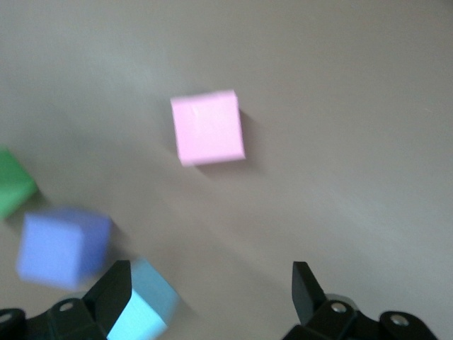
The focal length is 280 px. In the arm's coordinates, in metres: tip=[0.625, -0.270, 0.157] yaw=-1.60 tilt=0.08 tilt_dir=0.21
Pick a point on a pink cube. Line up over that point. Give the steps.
Pink cube: pixel (207, 129)
Going straight down, the gripper lands at: (223, 223)
Error right in the picture ≈ -0.011 m
Error up in the picture ≈ 0.104 m
Picture right, in the arm's axes = (cos(yaw), sin(yaw)) = (cos(-1.60), sin(-1.60)) = (-0.029, -1.000)
Picture up, in the arm's axes = (-sin(yaw), cos(yaw)) = (1.000, -0.029)
Move = error right * picture right + error up * picture up = -0.011 * (-0.029, -1.000) + 0.104 * (1.000, -0.029) = (0.104, 0.008) m
New position = tip + move = (0.625, -0.270) + (0.104, 0.008) = (0.729, -0.262) m
Length of the move = sqrt(0.104^2 + 0.008^2) = 0.104 m
Lined up already (within 0.02 m)? 0.104 >= 0.02, so no
